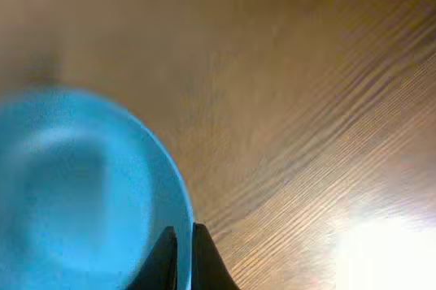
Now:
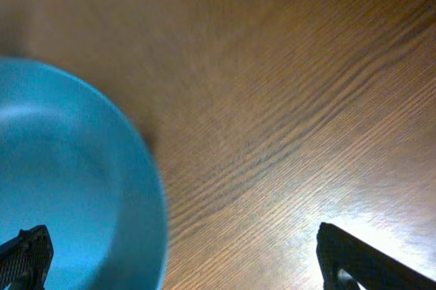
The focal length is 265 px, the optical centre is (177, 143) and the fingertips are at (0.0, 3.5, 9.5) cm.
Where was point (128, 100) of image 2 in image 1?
[156, 118]
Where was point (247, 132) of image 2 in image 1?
[268, 142]
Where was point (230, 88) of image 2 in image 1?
[249, 102]
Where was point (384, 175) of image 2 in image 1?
[412, 178]
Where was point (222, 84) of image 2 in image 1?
[242, 98]
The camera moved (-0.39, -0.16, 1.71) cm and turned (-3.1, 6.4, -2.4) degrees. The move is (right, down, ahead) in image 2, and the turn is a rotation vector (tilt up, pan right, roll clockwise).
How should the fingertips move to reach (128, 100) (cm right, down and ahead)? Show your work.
Same point in image 1: (156, 118)
Lens distortion: small
Corrected for the turn = (156, 118) rotated by (3.1, -6.4, 2.4) degrees = (127, 101)
Disparity in x = 127 − 128 = -1 px, too small to triangulate
Depth ≈ 20.0 cm
Right of the camera = (x − centre x) × depth ÷ focal length = (128 − 177) × 20.0 ÷ 265 = -3.7 cm
Down from the camera = (y − centre y) × depth ÷ focal length = (100 − 143) × 20.0 ÷ 265 = -3.2 cm
Offset = (right, down, depth) − fingertips = (-3.7, -3.2, 20.0) − (0.0, 3.5, 9.5) = (-3.7, -6.7, 10.5) cm
Would closing now pinch that exact spot? no
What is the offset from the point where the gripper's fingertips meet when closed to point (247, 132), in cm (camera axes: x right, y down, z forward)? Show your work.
Same point in image 1: (268, 142)
Lens distortion: small
Corrected for the turn = (268, 142) rotated by (3.1, -6.4, 2.4) degrees = (236, 131)
Disparity in x = 236 − 247 = -11 px
Pixels from centre = 236 − 177 = 59 px
Depth = (focal length × move right − pixels from centre × move ahead) ÷ disparity = (265 × (-0.39) − 59 × 1.71) ÷ (-11) = (-103.35 − 100.89) ÷ (-11) = -204.24 ÷ (-11) = 18.6 cm
Right of the camera = (x − centre x) × depth ÷ focal length = (247 − 177) × 18.6 ÷ 265 = 4.9 cm
Down from the camera = (y − centre y) × depth ÷ focal length = (132 − 143) × 18.6 ÷ 265 = -0.8 cm
Offset = (right, down, depth) − fingertips = (4.9, -0.8, 18.6) − (0.0, 3.5, 9.5) = (4.9, -4.3, 9.1) cm
Would closing now pinch that exact spot? no
